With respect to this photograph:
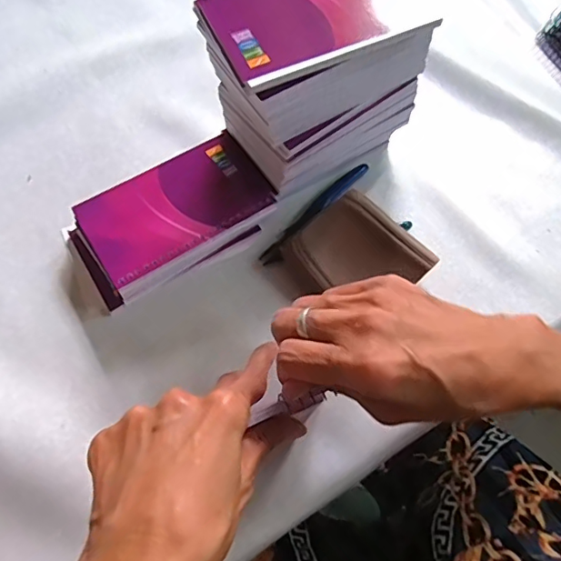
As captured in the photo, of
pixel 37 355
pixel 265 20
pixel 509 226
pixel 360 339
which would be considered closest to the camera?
pixel 360 339

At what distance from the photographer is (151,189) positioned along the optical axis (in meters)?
0.387

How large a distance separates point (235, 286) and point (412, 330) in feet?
0.596

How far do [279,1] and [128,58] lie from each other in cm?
22.9

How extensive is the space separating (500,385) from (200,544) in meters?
0.148

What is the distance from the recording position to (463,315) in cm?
25.2

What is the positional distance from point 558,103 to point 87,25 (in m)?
0.465

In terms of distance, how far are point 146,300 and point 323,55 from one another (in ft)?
0.691

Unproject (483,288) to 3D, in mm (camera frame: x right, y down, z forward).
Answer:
(157, 6, 385)

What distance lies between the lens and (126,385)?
1.171 ft

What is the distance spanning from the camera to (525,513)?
1.460ft

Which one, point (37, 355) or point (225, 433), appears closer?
point (225, 433)

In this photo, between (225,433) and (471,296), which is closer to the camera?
(225,433)

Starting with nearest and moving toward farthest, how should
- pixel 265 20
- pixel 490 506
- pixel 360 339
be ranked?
1. pixel 360 339
2. pixel 265 20
3. pixel 490 506

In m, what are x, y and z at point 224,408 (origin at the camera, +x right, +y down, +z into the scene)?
(-0.026, 0.060, 0.241)

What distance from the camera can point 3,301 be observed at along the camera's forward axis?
388 millimetres

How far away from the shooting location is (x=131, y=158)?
44.2cm

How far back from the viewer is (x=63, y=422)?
1.137ft

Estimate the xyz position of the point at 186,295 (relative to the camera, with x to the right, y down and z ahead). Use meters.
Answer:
(-0.069, 0.011, 0.380)

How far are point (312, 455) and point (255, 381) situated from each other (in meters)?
0.088

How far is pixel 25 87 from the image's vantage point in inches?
18.46

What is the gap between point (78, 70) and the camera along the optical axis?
48.0 centimetres

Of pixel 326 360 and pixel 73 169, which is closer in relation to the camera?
pixel 326 360
